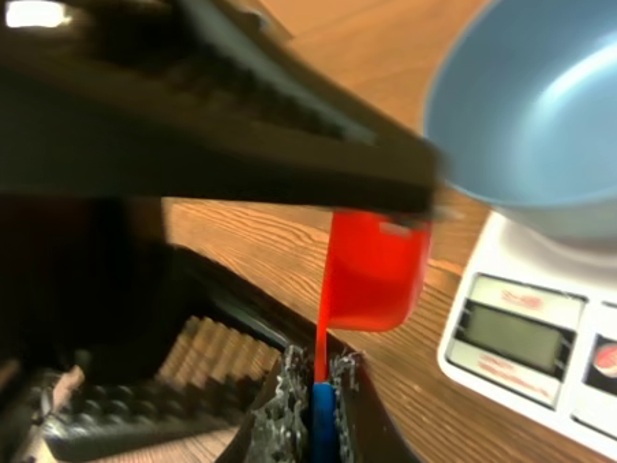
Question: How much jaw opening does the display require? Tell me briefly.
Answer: Something like 21 millimeters.

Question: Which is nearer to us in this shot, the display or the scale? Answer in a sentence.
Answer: It's the scale.

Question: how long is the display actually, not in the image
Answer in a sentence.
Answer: I'd guess 50 millimeters.

